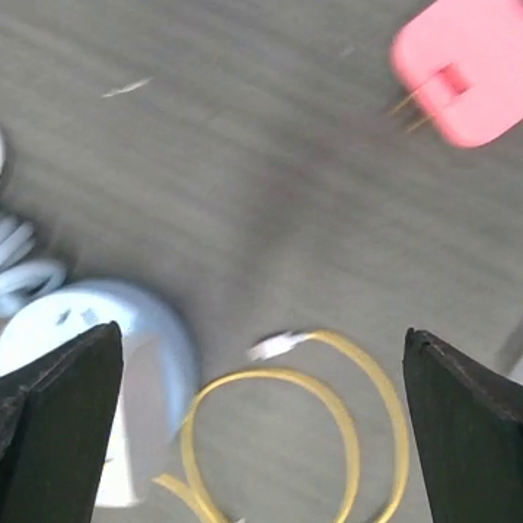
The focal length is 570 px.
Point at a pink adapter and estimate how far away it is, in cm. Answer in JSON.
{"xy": [478, 60], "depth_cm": 24.9}
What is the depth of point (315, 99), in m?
0.278
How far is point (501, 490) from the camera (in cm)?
8.5
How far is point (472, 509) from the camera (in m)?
0.098
